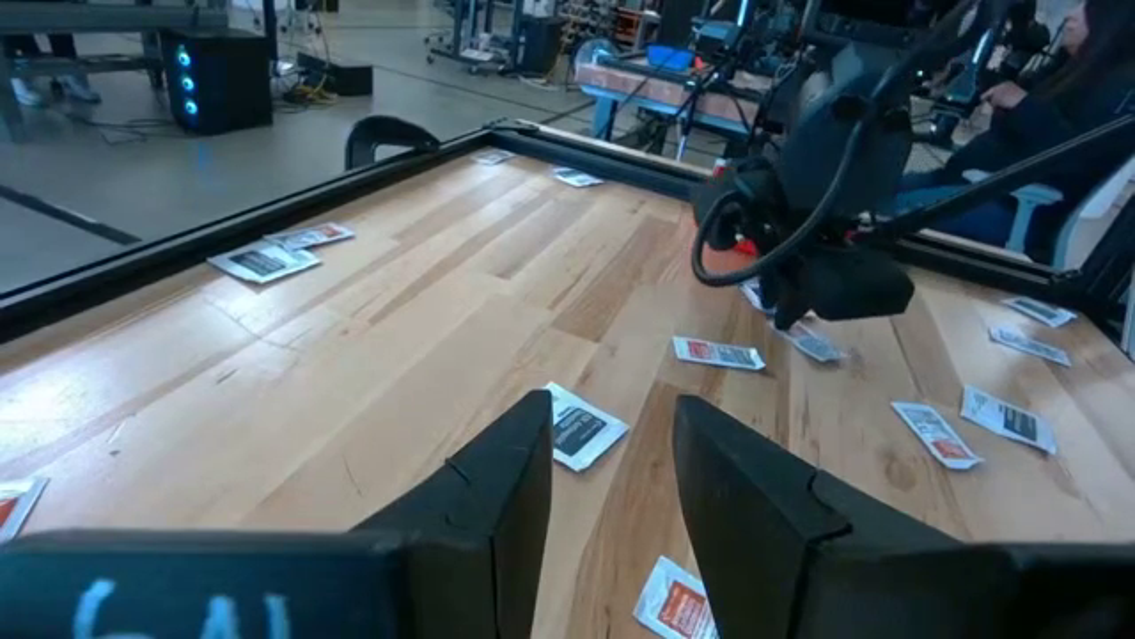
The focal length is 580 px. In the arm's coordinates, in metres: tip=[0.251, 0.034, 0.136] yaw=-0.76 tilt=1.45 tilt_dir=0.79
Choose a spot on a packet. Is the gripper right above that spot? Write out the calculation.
Packet: pixel (582, 426)
Going straight down, the gripper lands: below the picture
Offset right in the picture ~ 0.020 m
Offset up in the picture ~ 0.176 m
Picture right, in the arm's axes = (cos(yaw), sin(yaw)) = (cos(-0.76), sin(-0.76)) = (0.725, -0.689)
Picture up, in the arm's axes = (-sin(yaw), cos(yaw)) = (0.689, 0.725)
Move = offset right * picture right + offset up * picture up = 0.020 * (0.725, -0.689) + 0.176 * (0.689, 0.725) = (0.136, 0.114) m
New position = tip + move = (0.251, 0.034) + (0.136, 0.114) = (0.387, 0.148) m
Length of the move = sqrt(0.136**2 + 0.114**2) = 0.177 m
Lined up (within 0.02 m)? 0.177 >= 0.02, so no
